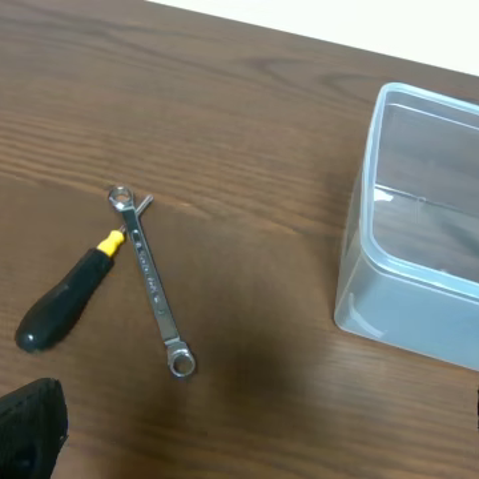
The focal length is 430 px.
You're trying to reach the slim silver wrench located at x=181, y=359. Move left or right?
left
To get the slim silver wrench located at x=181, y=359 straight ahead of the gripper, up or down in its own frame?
down
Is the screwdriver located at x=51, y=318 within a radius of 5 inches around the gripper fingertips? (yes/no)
no
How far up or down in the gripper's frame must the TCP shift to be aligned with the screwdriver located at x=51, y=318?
down by 3.4 inches
